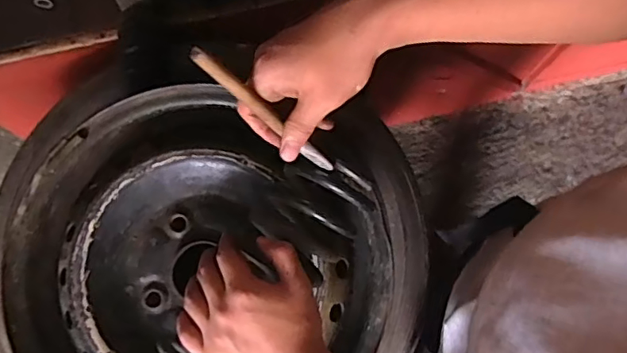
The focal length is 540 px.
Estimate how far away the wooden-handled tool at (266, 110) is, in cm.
40.4
